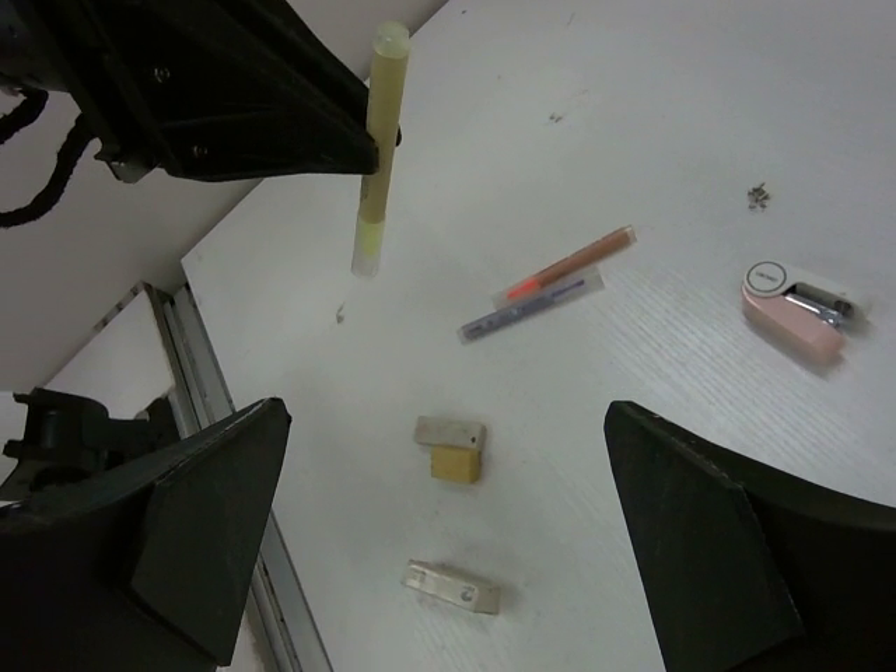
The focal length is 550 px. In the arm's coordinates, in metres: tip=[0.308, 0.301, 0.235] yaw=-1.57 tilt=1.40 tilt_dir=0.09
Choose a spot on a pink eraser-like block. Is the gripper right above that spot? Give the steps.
Pink eraser-like block: pixel (794, 325)
Spot straight below the gripper: (617, 542)
Offset right in the picture ≈ 0.121 m
Offset up in the picture ≈ 0.105 m
Picture right, in the arm's axes = (cos(yaw), sin(yaw)) = (cos(-1.57), sin(-1.57)) = (0.001, -1.000)
Picture up, in the arm's axes = (-sin(yaw), cos(yaw)) = (1.000, 0.001)
Move = offset right × picture right + offset up × picture up = 0.121 × (0.001, -1.000) + 0.105 × (1.000, 0.001) = (0.105, -0.121) m
Goal = tip + move = (0.308, 0.301) + (0.105, -0.121) = (0.413, 0.180) m
Distance to move = √(0.105² + (-0.121)²) = 0.160 m
Lined up (within 0.02 m)? 0.160 ≥ 0.02, so no
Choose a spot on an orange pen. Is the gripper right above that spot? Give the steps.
Orange pen: pixel (620, 238)
Spot straight below the gripper: (617, 542)
Offset right in the picture ≈ 0.036 m
Offset up in the picture ≈ 0.212 m
Picture right, in the arm's axes = (cos(yaw), sin(yaw)) = (cos(-1.57), sin(-1.57)) = (0.001, -1.000)
Picture up, in the arm's axes = (-sin(yaw), cos(yaw)) = (1.000, 0.001)
Move = offset right × picture right + offset up × picture up = 0.036 × (0.001, -1.000) + 0.212 × (1.000, 0.001) = (0.212, -0.036) m
Goal = tip + move = (0.308, 0.301) + (0.212, -0.036) = (0.520, 0.265) m
Distance to move = √(0.212² + (-0.036)²) = 0.215 m
Lined up (within 0.02 m)? 0.215 ≥ 0.02, so no
